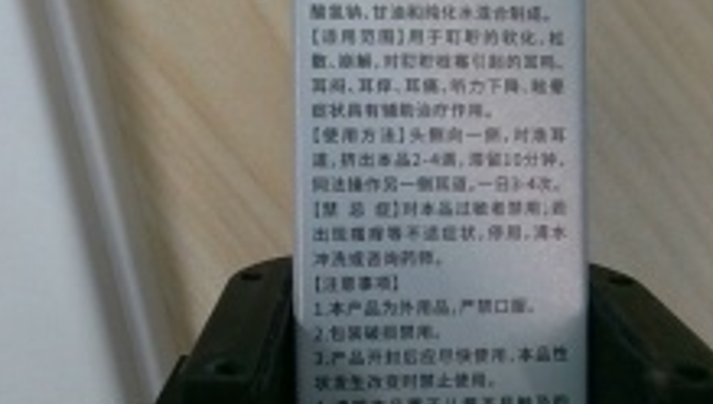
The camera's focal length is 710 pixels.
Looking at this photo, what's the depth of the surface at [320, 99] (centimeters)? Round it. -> 8 centimeters.
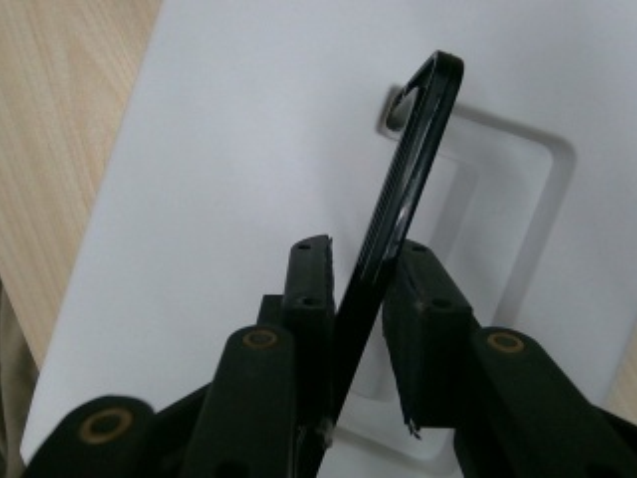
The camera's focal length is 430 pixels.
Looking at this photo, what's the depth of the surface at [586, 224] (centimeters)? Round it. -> 15 centimeters.
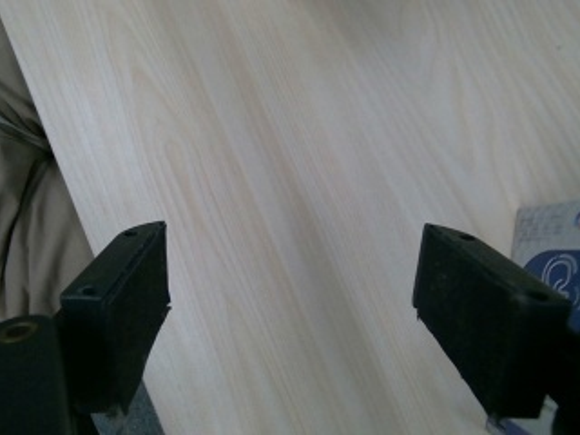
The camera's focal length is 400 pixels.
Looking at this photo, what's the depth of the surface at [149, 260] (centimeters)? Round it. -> 8 centimeters.
